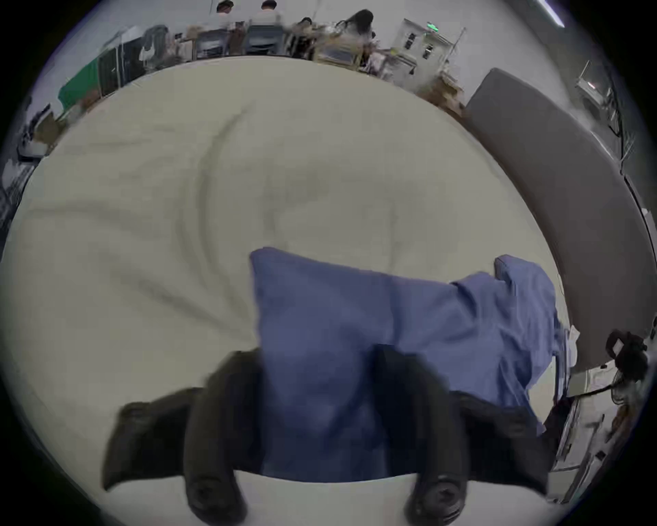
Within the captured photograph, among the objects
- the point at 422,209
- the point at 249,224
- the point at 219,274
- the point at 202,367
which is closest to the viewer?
the point at 202,367

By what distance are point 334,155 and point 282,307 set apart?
189mm

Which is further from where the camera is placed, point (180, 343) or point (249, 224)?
point (249, 224)

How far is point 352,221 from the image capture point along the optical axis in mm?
168

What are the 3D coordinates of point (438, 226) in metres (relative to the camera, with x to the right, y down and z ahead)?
(0.130, -0.044, 0.205)

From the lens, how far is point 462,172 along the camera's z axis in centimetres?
32.6

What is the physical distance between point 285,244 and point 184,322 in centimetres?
8.9

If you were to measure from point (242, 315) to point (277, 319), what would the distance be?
29 mm

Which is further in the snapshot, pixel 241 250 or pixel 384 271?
pixel 384 271

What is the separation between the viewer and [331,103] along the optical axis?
0.302 meters

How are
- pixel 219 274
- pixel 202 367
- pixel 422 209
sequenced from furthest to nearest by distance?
pixel 422 209, pixel 219 274, pixel 202 367

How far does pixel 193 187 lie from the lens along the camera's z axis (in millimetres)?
141

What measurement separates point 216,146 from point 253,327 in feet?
0.656

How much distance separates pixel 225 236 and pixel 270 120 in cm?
20.1

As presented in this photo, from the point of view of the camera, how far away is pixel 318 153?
0.664 feet

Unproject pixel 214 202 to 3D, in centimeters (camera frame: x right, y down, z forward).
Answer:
(-9.5, -5.2, 14.0)

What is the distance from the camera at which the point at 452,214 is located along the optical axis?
0.228m

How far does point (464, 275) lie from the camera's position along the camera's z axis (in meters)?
0.184

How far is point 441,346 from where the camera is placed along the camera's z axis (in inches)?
5.34

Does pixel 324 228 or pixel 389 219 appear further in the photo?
pixel 389 219

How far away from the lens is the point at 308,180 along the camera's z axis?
0.581 feet

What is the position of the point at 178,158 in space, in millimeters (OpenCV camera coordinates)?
(-165, -117, 151)

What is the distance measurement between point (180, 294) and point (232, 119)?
250 millimetres
